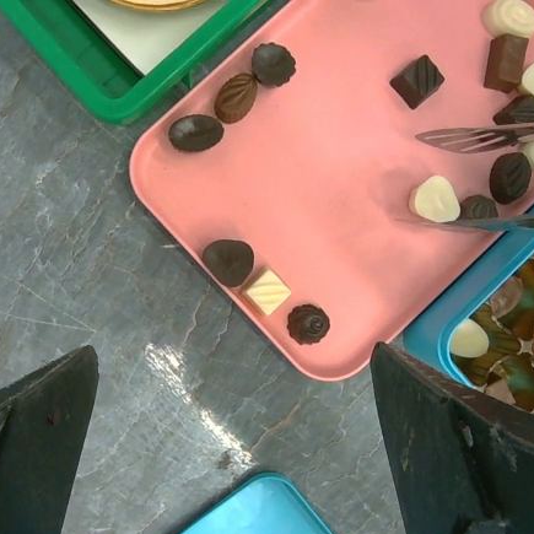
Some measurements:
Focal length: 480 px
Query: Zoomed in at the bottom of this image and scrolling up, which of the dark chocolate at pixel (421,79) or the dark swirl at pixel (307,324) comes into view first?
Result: the dark swirl
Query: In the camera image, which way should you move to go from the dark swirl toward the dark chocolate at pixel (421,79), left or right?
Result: right
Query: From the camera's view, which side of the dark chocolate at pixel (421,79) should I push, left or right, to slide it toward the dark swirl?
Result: right
